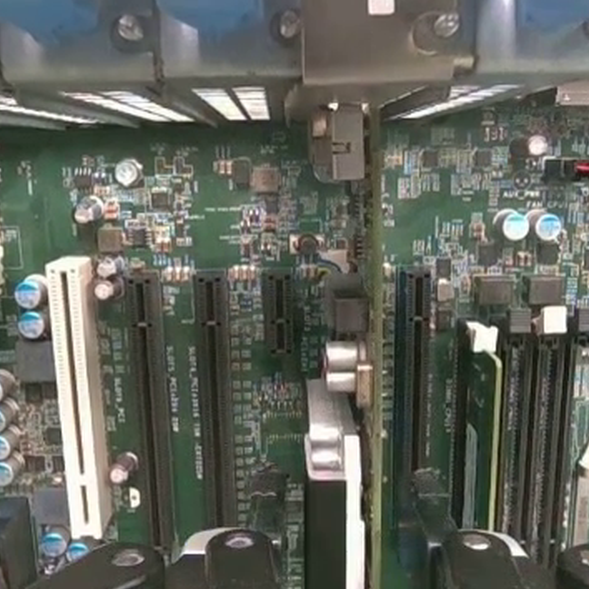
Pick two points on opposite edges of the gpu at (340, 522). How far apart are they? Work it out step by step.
Actual size ≈ 1.2 cm
Edge pixels: (304, 522), (362, 522)
Size in the image = 362 - 304 = 58 px
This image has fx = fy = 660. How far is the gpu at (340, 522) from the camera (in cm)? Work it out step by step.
Depth = focal length × actual size / size in the image = 660 × 1.2 / 58 = 13.7 cm
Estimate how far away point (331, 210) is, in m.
0.198
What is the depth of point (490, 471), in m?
0.187
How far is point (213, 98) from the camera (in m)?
0.118
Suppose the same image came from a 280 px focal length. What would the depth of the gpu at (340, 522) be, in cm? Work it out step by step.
Depth = focal length × actual size / size in the image = 280 × 1.2 / 58 = 5.8 cm
